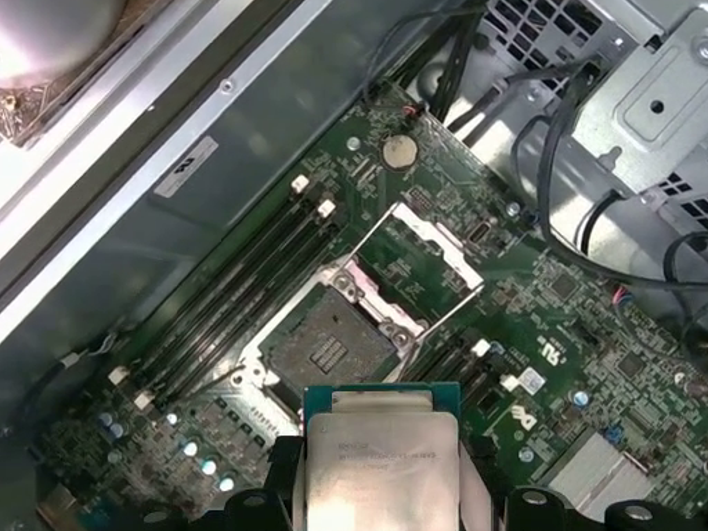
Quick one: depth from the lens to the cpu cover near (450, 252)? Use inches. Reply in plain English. Measured from the camera, the cpu cover near (450, 252) is 12.4 in away.
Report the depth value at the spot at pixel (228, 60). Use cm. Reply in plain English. The camera is separated from the spot at pixel (228, 60) by 17.3 cm.
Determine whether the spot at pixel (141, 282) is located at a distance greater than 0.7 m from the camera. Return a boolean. False
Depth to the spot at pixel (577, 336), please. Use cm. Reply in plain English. The spot at pixel (577, 336) has a depth from the camera of 31.6 cm.
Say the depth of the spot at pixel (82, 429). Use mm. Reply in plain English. Relative to the camera, the spot at pixel (82, 429) sits at a depth of 318 mm.
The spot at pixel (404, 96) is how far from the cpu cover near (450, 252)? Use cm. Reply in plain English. distance from the cpu cover near (450, 252) to the spot at pixel (404, 96) is roughly 9.6 cm
